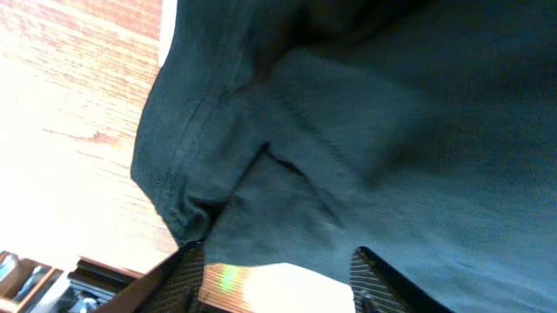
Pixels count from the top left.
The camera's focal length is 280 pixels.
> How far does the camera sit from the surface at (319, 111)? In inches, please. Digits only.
4.3
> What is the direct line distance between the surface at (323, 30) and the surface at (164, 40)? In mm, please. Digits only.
62
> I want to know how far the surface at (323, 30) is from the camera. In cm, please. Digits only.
9.1
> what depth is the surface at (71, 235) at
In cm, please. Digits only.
26.1
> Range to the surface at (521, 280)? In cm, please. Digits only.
13.9
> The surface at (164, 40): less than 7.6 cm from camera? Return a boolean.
false
